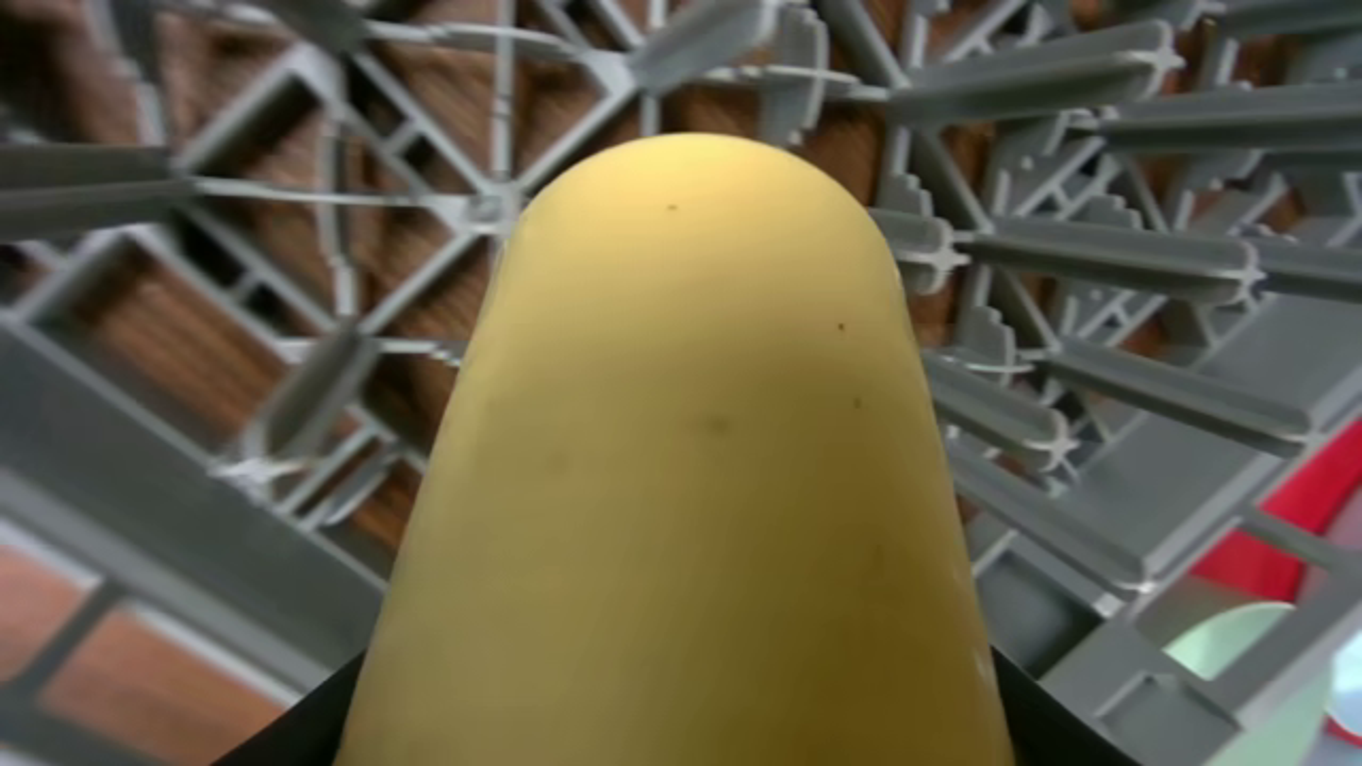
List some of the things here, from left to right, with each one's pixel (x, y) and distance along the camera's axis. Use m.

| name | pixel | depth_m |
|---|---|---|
| gray plastic dish rack | [1150, 222] | 0.229 |
| red plastic object | [1309, 501] | 0.316 |

